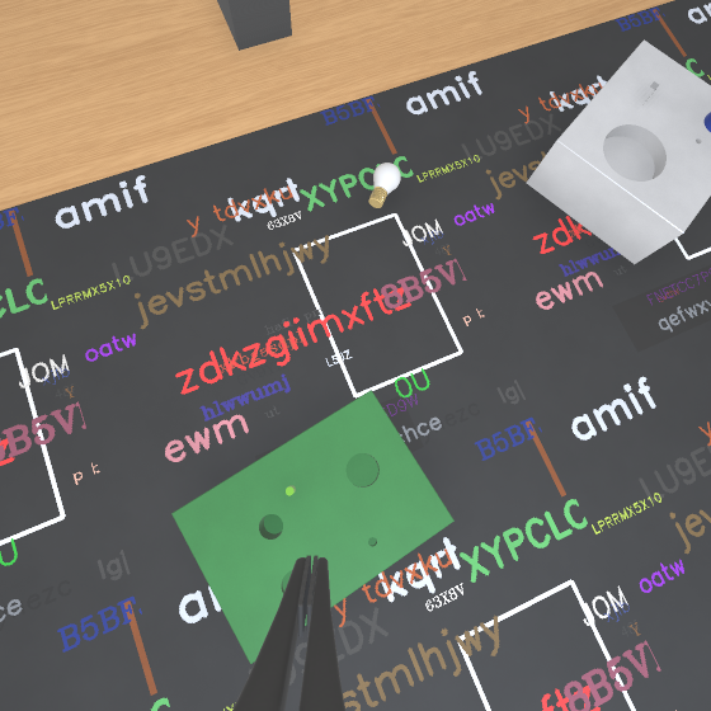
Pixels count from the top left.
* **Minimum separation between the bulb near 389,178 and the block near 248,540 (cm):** 15.4
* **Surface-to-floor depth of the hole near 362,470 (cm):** 0.6
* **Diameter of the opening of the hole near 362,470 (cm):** 2.0
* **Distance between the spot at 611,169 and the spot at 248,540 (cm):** 35.2
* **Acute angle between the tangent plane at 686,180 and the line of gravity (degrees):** 90
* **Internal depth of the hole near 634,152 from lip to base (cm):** 1.2
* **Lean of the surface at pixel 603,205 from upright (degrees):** 0
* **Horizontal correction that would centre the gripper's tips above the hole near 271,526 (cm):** 3.0
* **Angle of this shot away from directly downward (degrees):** 13
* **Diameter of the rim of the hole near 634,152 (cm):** 4.8
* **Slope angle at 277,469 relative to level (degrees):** 0
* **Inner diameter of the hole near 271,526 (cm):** 1.4
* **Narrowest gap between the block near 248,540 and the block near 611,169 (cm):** 23.2
